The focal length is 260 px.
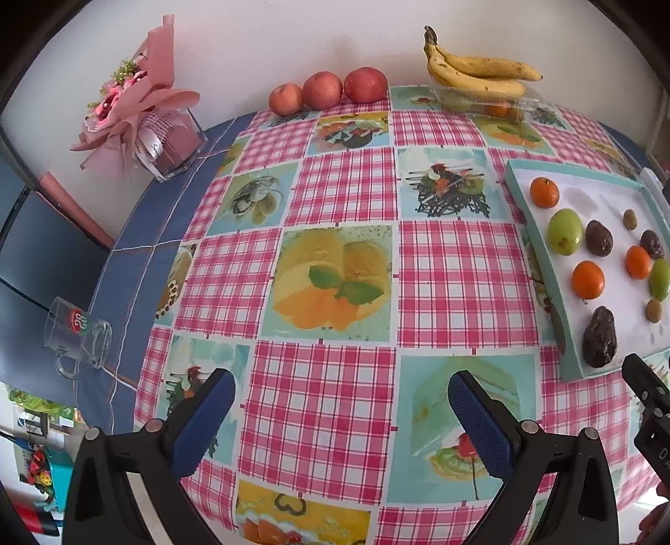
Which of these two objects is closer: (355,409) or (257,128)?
(355,409)

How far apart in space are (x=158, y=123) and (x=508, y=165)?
1.757 feet

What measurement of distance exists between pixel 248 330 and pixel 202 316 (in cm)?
6.8

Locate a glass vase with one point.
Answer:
[183, 150]

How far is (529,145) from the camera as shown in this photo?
0.793ft

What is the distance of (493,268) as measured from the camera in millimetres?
199

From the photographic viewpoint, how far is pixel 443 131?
11.10 inches

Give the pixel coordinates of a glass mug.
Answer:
(79, 336)

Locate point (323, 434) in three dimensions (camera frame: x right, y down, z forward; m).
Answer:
(-0.012, 0.106, 0.176)

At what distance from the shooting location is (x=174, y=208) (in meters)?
0.37

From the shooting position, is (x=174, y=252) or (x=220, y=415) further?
(x=174, y=252)

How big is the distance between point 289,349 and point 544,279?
0.776 feet

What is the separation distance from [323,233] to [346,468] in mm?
215

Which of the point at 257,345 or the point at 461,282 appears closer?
the point at 461,282

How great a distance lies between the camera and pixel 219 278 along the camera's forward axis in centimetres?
26.7

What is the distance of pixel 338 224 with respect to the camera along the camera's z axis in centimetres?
25.6

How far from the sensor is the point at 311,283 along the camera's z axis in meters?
0.24

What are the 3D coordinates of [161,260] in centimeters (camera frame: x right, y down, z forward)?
(-26.7, -5.2, 31.6)

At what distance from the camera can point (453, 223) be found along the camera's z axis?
0.744ft
